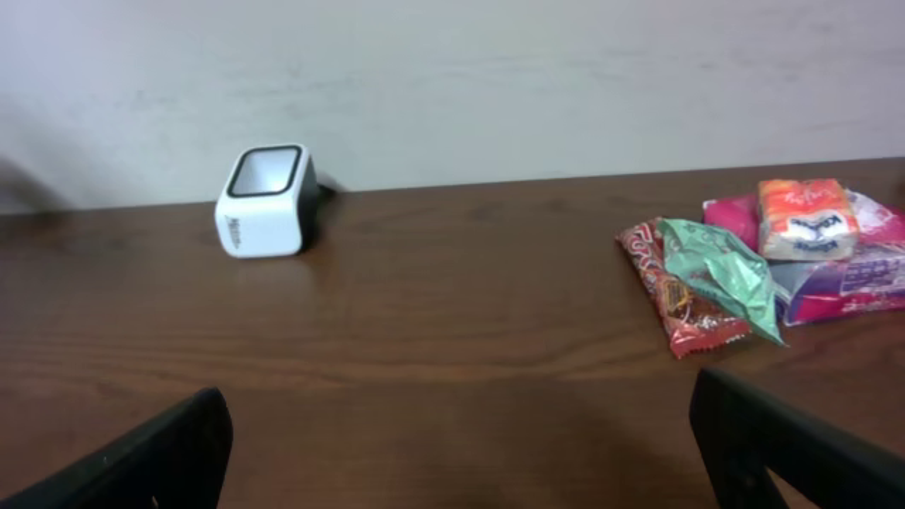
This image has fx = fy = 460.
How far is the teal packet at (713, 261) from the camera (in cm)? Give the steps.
Actual size ≈ 10.5 cm
Endpoints: (659, 225), (776, 305)
Apparent size = √((776 − 659)² + (305 − 225)²) = 142 px
Depth = focal length × actual size ÷ apparent size = 460 × 10.5 ÷ 142 = 34.0 cm
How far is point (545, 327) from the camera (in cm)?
36.2
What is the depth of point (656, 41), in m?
0.522
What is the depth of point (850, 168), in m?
0.565
